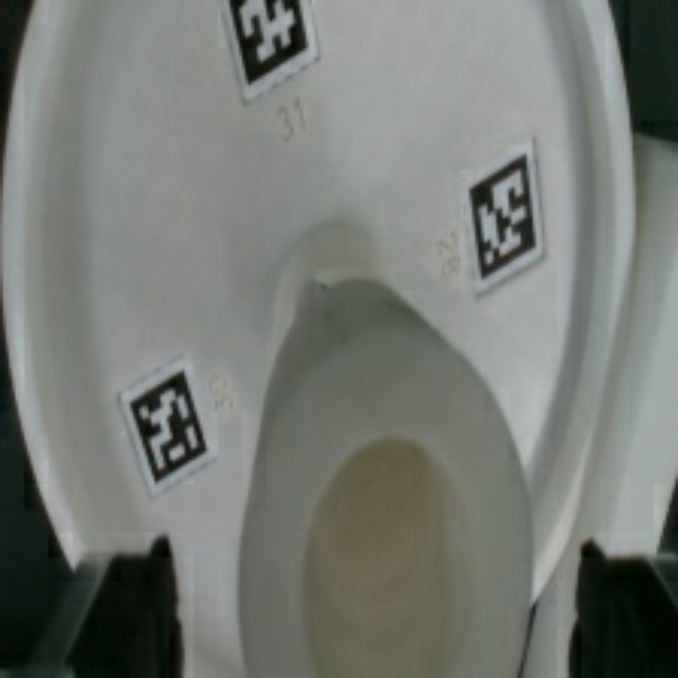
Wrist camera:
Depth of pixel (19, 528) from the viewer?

roughly 177mm

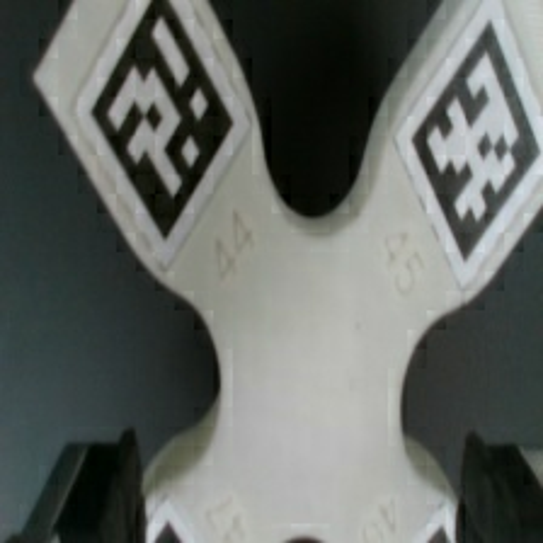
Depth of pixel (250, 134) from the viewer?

roughly 78mm

